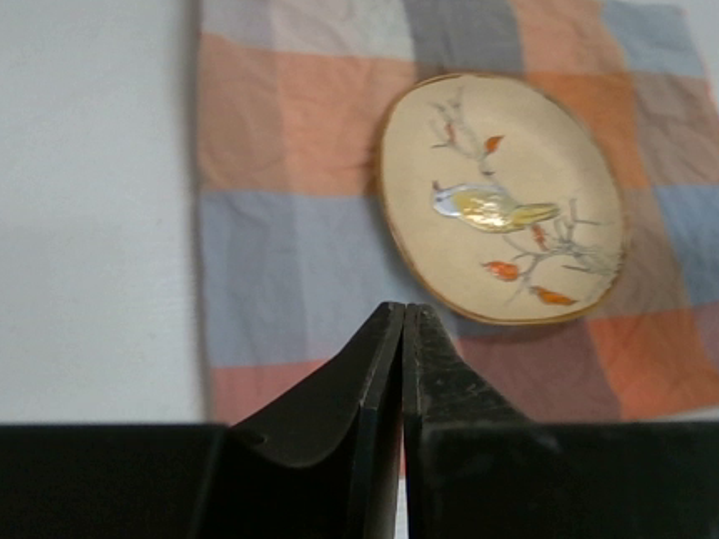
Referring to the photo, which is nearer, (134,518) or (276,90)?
(134,518)

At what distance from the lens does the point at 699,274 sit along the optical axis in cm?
49.4

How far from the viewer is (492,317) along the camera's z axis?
0.417 metres

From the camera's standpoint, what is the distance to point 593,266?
45.8 cm

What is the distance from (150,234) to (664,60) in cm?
45.3

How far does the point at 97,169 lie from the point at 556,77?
1.124 ft

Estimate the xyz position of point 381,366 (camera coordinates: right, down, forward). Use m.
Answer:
(0.004, 0.015, 0.102)

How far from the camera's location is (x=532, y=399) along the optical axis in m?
0.416

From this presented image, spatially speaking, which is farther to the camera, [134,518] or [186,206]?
[186,206]

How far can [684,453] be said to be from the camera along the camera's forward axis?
0.032 metres

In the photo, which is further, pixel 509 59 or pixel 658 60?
pixel 658 60

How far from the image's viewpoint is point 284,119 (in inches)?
16.49

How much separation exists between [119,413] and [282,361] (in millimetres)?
87

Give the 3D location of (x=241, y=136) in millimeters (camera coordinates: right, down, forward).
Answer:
(-72, -82, 405)

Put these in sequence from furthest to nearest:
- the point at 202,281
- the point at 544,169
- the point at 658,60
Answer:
the point at 658,60
the point at 544,169
the point at 202,281

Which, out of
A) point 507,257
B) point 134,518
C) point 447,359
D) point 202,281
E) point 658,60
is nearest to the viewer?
point 134,518

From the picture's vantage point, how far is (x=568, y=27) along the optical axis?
1.712 feet

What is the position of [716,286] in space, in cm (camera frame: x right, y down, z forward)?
(28.4, 1.4, 49.3)

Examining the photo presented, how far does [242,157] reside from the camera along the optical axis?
402 millimetres

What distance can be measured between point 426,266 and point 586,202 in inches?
5.88

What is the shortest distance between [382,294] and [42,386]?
190 millimetres

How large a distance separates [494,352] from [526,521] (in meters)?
0.401

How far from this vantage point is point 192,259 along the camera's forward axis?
1.281 ft
